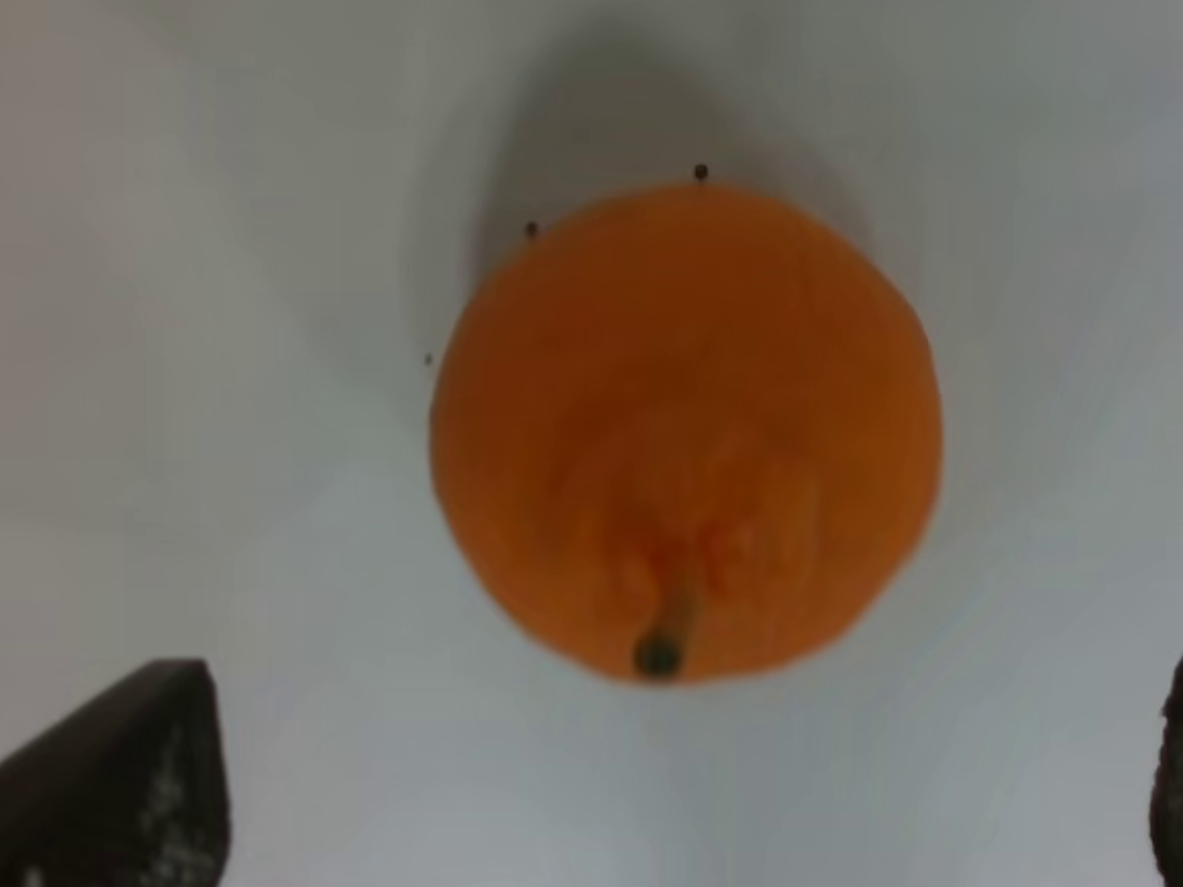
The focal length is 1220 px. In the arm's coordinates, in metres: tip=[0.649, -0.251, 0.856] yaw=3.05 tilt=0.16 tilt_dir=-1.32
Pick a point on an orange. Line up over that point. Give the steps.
Orange: at (688, 431)
Where the gripper would land: (694, 580)
Offset right in the picture ≈ -0.001 m
Offset up in the picture ≈ 0.019 m
Picture right, in the arm's axes = (cos(yaw), sin(yaw)) = (cos(3.05), sin(3.05)) = (-0.996, 0.091)
Picture up, in the arm's axes = (-sin(yaw), cos(yaw)) = (-0.091, -0.996)
Move = offset right × picture right + offset up × picture up = -0.001 × (-0.996, 0.091) + 0.019 × (-0.091, -0.996) = (-0.001, -0.019) m
New position = tip + move = (0.649, -0.251) + (-0.001, -0.019) = (0.648, -0.270) m
Length of the move = √((-0.001)² + (-0.019)²) = 0.019 m
Lined up already (within 0.02 m)? 0.019 < 0.02, so yes
